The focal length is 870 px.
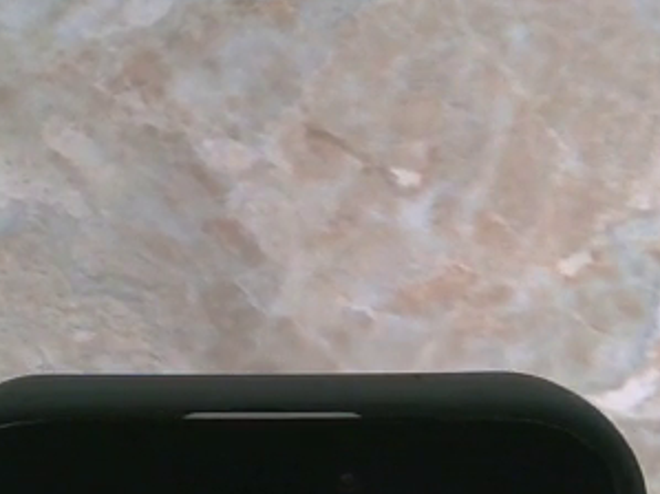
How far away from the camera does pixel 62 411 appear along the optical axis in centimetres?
8.3

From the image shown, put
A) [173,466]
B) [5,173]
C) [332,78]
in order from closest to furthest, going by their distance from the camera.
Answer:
[173,466]
[5,173]
[332,78]

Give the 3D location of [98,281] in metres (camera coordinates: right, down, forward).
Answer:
(-0.057, 0.008, 0.211)

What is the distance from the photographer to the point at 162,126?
0.224m

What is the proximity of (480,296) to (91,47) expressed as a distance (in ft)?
0.400

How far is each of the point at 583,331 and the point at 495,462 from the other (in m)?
0.166

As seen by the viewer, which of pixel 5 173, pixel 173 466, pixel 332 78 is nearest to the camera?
pixel 173 466

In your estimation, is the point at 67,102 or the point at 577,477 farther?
the point at 67,102

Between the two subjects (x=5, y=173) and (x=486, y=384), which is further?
(x=5, y=173)

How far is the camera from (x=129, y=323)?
0.211 meters

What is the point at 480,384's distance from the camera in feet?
0.297

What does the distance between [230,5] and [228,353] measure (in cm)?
9.4

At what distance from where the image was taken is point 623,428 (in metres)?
0.242

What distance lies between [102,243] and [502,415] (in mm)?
147

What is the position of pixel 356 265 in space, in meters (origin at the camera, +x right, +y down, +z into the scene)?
(0.007, 0.005, 0.230)

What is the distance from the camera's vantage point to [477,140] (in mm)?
248

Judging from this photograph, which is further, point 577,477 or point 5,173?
point 5,173

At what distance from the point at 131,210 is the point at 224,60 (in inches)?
1.89

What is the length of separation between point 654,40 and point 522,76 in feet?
0.153

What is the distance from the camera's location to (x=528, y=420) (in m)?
0.088

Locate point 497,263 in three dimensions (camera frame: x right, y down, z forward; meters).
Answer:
(0.046, 0.005, 0.242)

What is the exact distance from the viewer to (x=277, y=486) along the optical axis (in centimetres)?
8.5

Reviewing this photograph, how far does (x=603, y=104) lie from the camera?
26.1cm
